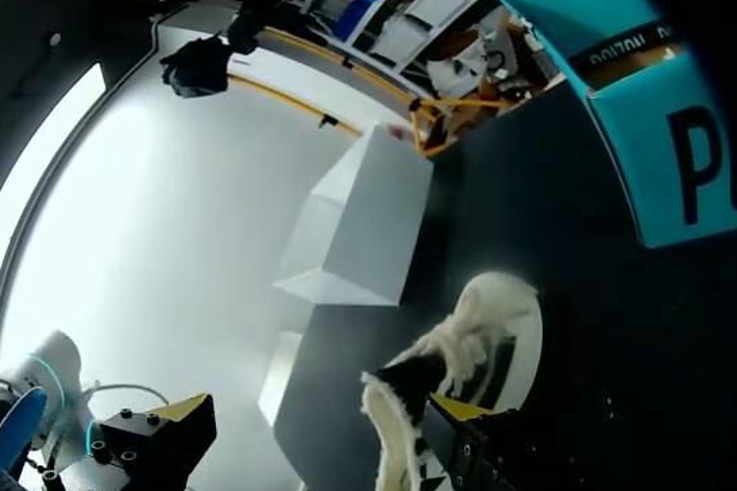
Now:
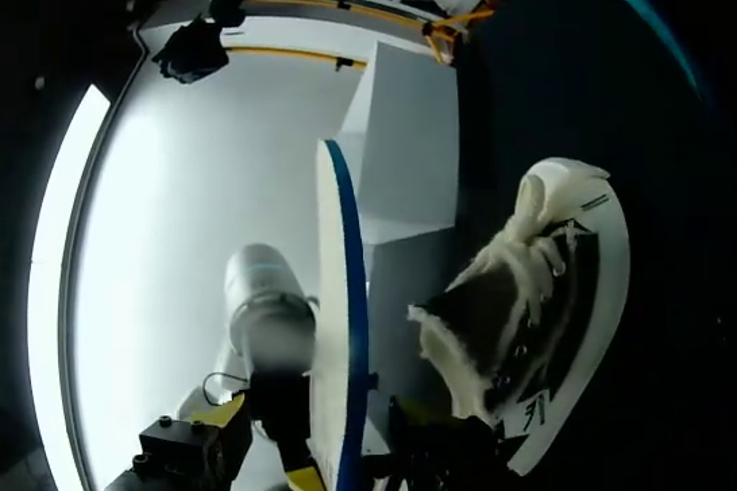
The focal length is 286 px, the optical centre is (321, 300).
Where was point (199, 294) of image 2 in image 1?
[134, 310]
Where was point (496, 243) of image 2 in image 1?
[435, 333]
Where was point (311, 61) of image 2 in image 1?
[299, 111]
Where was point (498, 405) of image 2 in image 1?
[424, 450]
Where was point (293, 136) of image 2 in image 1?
[261, 179]
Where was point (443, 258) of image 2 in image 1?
[382, 331]
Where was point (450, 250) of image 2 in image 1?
[390, 325]
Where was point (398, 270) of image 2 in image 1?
[337, 333]
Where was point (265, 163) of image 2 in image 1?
[228, 198]
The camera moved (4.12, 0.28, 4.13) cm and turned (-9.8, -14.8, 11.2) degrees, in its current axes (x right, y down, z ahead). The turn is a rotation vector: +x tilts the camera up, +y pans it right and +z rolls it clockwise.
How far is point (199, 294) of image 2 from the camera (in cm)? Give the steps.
Match in image 1: (134, 310)
Lens distortion: too large to triangulate
Depth ≈ 151.4 cm
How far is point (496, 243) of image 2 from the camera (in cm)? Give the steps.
Match in image 1: (435, 333)
Lens distortion: too large to triangulate
Depth ≈ 15.3 cm
